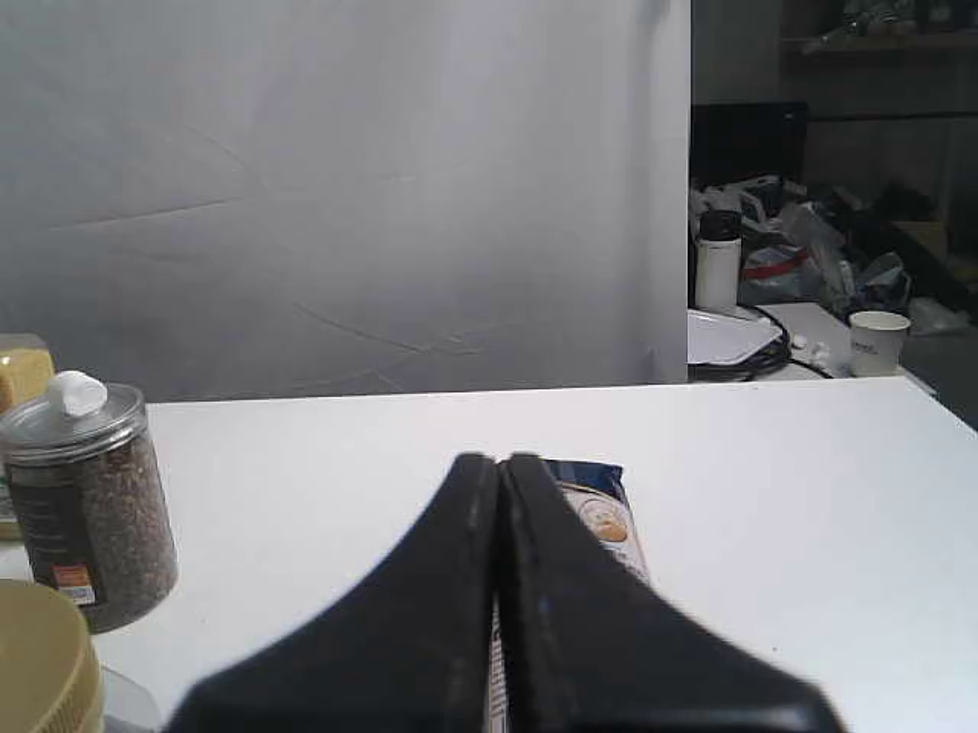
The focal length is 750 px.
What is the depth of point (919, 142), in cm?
312.4
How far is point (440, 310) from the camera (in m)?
0.942
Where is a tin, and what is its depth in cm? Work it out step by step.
Pixel: (119, 527)
Edges: (70, 416), (115, 626)
Span in the image = √((115 − 70)² + (626 − 416)²) = 215 px
Actual span ≈ 12.2 cm
Distance = focal length × actual span / span in the image = 750 × 12.2 / 215 = 42.6 cm
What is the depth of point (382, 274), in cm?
92.5
